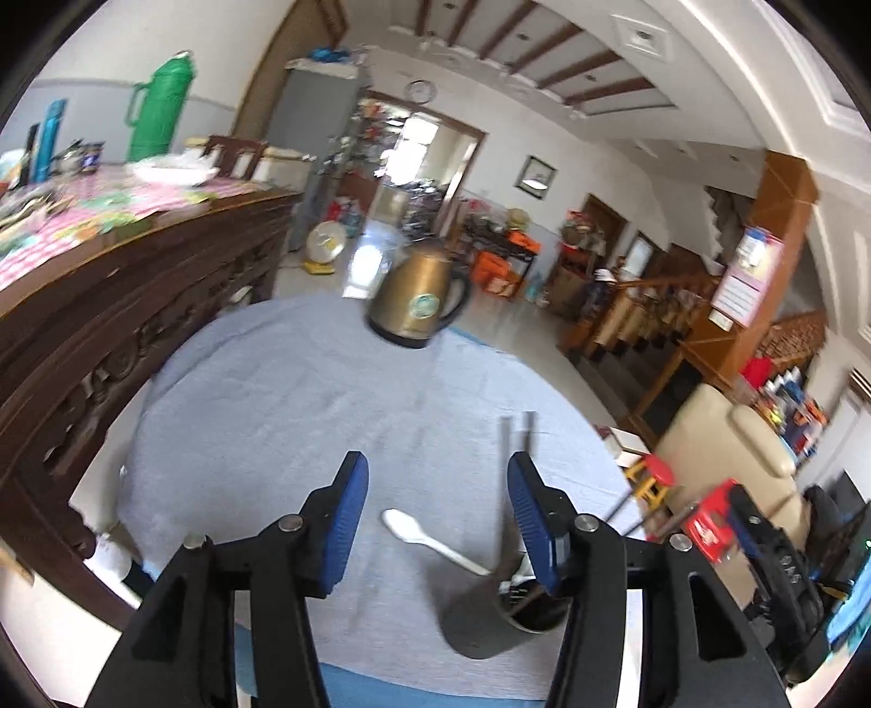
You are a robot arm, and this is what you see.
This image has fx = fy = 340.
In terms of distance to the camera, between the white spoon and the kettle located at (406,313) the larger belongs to the kettle.
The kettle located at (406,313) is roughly 210 millimeters across.
